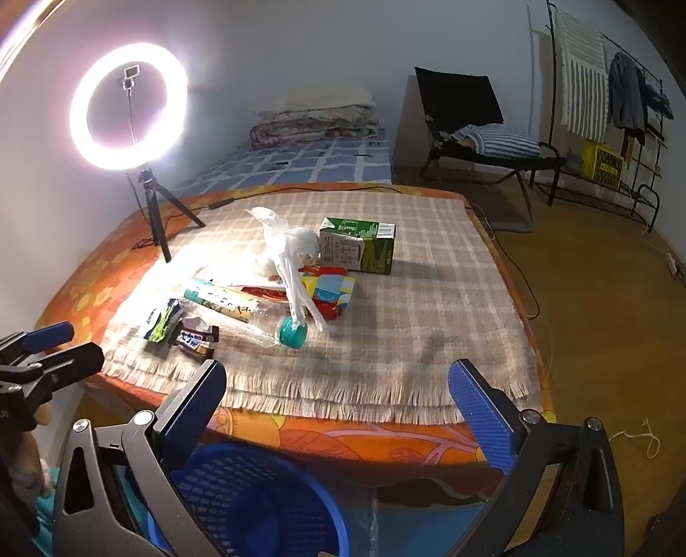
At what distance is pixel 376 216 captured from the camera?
51.2cm

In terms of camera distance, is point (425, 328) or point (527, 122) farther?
point (527, 122)

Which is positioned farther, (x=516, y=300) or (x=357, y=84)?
(x=357, y=84)

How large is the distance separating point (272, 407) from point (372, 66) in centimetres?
188.0

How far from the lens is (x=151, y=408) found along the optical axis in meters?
0.248

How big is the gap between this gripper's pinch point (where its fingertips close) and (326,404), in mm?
146

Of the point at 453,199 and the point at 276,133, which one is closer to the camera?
the point at 453,199

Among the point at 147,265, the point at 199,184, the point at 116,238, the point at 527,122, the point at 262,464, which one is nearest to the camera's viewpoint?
the point at 262,464

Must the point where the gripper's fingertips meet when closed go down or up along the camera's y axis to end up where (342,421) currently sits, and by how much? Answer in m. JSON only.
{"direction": "down", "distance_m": 0.097}

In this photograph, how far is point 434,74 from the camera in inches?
46.64

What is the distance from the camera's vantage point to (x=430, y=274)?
0.376 meters

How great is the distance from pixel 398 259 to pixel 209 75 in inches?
59.03

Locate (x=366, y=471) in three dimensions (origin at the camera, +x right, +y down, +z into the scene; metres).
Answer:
(0.029, 0.186, 0.216)

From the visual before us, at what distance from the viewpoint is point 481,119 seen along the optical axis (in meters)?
1.138

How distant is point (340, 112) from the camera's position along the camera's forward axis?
3.849 feet

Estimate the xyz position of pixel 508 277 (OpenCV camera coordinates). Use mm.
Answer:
(280, -13, 368)

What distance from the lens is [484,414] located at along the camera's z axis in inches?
2.85

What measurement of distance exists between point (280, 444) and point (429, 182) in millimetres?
1583

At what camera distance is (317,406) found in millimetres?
246

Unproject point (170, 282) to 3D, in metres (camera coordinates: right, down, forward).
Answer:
(-0.296, -0.004, 0.405)

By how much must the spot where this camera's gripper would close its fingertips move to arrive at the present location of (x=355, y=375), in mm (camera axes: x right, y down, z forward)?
(18, 58, 137)

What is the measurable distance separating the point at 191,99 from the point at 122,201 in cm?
64.7

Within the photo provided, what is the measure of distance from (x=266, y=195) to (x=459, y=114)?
1.278 meters

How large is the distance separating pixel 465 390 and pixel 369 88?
186.2 centimetres

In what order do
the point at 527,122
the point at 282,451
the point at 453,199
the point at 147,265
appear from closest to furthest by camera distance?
the point at 282,451 < the point at 147,265 < the point at 453,199 < the point at 527,122

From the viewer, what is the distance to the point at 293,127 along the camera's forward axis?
4.179ft

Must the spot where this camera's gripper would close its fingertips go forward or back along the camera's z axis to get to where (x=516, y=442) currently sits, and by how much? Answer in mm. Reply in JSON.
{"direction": "back", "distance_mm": 75}
